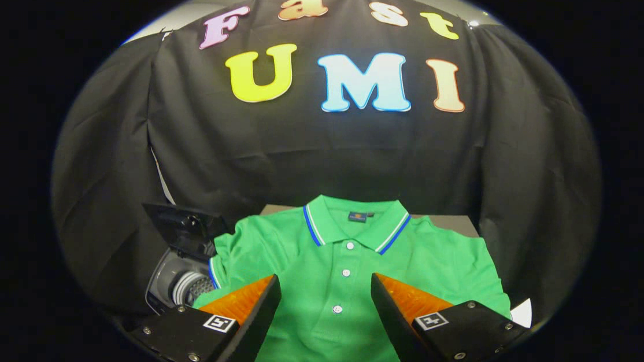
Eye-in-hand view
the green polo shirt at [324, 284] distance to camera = 0.184 m
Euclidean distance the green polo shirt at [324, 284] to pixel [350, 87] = 0.746 m
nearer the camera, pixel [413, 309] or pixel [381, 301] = pixel [413, 309]
